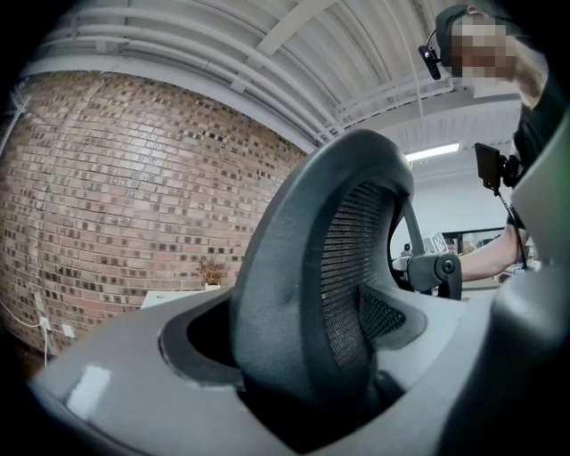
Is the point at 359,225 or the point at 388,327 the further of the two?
the point at 359,225

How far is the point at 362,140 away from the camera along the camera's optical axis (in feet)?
0.206

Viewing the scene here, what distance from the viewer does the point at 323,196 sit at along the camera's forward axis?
0.057m

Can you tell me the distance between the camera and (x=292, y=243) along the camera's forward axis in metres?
0.052

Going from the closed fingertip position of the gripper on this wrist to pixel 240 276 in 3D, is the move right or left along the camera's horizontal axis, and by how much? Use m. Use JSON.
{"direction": "left", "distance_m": 0.028}

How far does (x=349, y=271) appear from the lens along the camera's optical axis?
0.270 ft

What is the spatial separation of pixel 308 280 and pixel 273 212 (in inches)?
1.25

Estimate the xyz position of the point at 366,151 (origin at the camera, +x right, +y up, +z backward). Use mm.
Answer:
(45, 41, -65)

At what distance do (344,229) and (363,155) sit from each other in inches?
1.76

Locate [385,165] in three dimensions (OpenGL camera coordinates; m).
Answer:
(0.064, 0.039, -0.073)

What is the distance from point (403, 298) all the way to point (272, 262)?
6.0 centimetres

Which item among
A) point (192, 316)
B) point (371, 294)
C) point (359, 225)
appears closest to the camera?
point (192, 316)

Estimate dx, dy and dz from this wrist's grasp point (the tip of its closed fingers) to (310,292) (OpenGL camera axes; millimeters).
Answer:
(2, 24, 56)

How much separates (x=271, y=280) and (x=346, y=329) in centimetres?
7.6

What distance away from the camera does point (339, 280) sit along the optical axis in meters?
0.077

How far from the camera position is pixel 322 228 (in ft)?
0.186

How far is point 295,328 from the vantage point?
0.048 m

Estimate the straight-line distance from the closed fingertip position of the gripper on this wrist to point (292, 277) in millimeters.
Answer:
68

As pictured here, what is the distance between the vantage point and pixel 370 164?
0.221ft

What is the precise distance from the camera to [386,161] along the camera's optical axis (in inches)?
2.85

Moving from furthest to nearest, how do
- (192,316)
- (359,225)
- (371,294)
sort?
(359,225), (371,294), (192,316)

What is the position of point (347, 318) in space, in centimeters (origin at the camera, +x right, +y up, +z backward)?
(4.1, -6.5, -7.7)

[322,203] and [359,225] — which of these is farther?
[359,225]

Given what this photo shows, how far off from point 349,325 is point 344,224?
72 mm

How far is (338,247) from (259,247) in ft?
0.163
